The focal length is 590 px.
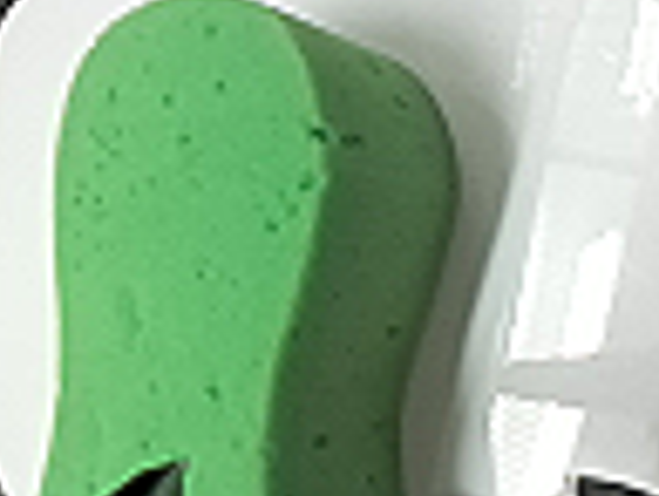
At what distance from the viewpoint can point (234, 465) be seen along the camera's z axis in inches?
5.55

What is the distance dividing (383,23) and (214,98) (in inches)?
2.86

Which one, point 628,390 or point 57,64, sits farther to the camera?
point 57,64

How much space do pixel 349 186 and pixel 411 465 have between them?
91 mm

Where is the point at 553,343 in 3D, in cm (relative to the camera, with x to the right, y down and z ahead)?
(5.6, 2.4, 15.8)

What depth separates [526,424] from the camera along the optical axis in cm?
16.2

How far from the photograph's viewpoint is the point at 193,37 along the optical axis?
5.89 inches

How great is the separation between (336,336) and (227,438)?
1.41 inches

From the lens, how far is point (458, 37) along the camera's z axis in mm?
175

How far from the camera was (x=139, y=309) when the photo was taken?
163mm

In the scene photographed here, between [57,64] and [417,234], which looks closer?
[417,234]

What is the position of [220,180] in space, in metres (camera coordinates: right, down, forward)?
(-0.027, -0.017, 0.144)

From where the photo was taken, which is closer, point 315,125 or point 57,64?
point 315,125

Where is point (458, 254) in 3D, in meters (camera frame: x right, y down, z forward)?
(0.036, 0.002, 0.173)

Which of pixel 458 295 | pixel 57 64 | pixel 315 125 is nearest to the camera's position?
pixel 315 125

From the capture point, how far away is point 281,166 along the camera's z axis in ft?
0.436

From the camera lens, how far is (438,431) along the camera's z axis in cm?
17.5

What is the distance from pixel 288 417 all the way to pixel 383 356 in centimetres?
3.5

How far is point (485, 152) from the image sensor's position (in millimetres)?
169

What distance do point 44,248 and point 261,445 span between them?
234 millimetres

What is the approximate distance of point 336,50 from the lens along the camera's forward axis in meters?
0.146

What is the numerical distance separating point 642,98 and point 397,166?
5.9cm

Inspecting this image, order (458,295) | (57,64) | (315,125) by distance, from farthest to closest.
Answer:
(57,64) → (458,295) → (315,125)
